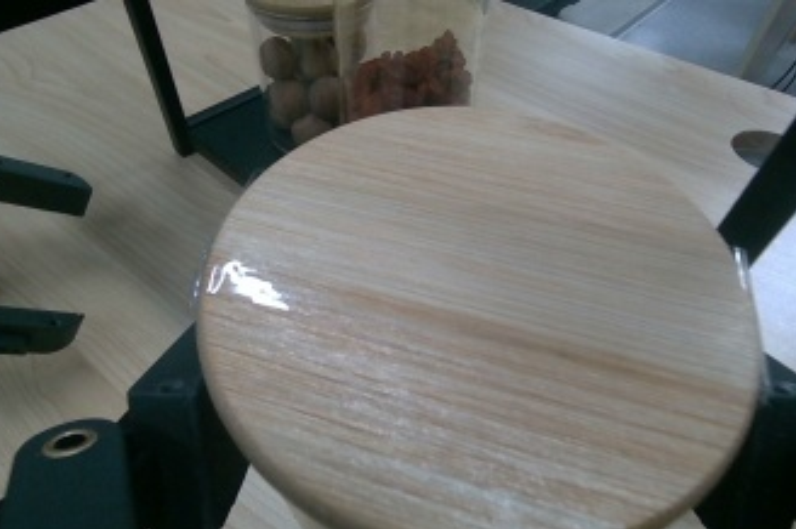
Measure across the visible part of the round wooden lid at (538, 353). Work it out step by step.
Actual size ≈ 7.0 cm
Edges: (208, 271), (754, 407)
Size in pixels = √((754 − 208)² + (407 − 271)²) = 563 px
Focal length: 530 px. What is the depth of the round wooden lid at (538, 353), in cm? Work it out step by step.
Distance from the camera = focal length × actual size / size in pixels = 530 × 7.0 / 563 = 6.6 cm
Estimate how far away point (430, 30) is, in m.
0.19
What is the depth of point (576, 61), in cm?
41.6
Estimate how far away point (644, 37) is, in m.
1.89
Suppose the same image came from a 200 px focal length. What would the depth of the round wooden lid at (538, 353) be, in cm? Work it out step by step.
Distance from the camera = focal length × actual size / size in pixels = 200 × 7.0 / 563 = 2.5 cm
